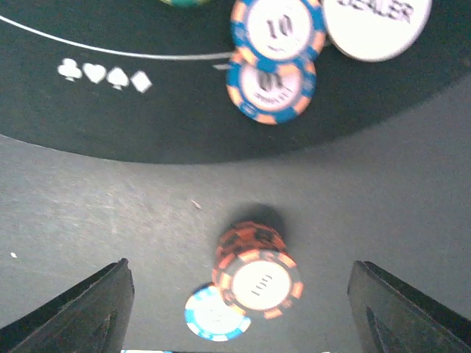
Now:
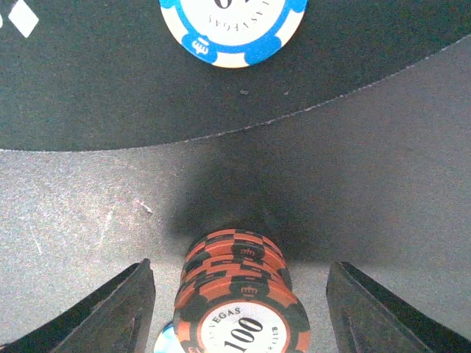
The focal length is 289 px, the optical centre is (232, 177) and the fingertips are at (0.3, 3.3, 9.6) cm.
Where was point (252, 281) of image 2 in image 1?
[271, 250]
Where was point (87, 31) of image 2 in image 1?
[180, 93]
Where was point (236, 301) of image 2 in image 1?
[260, 262]
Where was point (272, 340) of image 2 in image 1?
[279, 287]
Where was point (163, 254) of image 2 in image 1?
[203, 237]
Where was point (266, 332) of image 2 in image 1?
[274, 282]
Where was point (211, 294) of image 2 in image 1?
[246, 258]
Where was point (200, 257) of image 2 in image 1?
[233, 238]
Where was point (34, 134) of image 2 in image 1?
[132, 151]
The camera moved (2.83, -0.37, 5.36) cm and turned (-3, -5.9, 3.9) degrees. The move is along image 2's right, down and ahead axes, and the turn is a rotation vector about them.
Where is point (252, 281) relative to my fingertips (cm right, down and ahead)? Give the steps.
Same point in image 1: (271, 250)
Lens distortion: small
With the camera's turn undone = (271, 250) rotated by (3, 5.9, -3.9) degrees = (306, 232)
Parallax in x = 306 - 252 = 54 px
Pixels from centre = 306 - 232 = 74 px
Depth = (focal length × move right - pixels from centre × move ahead) / parallax = (289 × 2.83 - 74 × 5.36) / 54 = (817.87 - 396.64) / 54 = 421.23 / 54 = 7.8 cm
Right of the camera = (x - centre x) × depth / focal length = (252 - 232) × 7.8 / 289 = 0.5 cm
Down from the camera = (y - centre y) × depth / focal length = (281 - 177) × 7.8 / 289 = 2.8 cm
Offset = (right, down, depth) - fingertips = (0.5, 2.8, 7.8) - (0.3, 3.3, 9.6) = (0.2, -0.5, -1.8) cm
If I closed now, would that point be between the fingertips? maybe
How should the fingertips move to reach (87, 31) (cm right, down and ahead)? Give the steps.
Same point in image 1: (180, 93)
Lens distortion: small
With the camera's turn undone = (180, 93) rotated by (3, 5.9, -3.9) degrees = (204, 80)
Parallax in x = 204 - 87 = 117 px
Pixels from centre = 204 - 232 = -28 px
Depth = (focal length × move right - pixels from centre × move ahead) / parallax = (289 × 2.83 - (-28) × 5.36) / 117 = (817.87 - (-150.08)) / 117 = 967.95 / 117 = 8.3 cm
Right of the camera = (x - centre x) × depth / focal length = (87 - 232) × 8.3 / 289 = -4.2 cm
Down from the camera = (y - centre y) × depth / focal length = (31 - 177) × 8.3 / 289 = -4.2 cm
Offset = (right, down, depth) - fingertips = (-4.2, -4.2, 8.3) - (0.3, 3.3, 9.6) = (-4.5, -7.5, -1.3) cm
If I closed now, would that point be between the fingertips? no
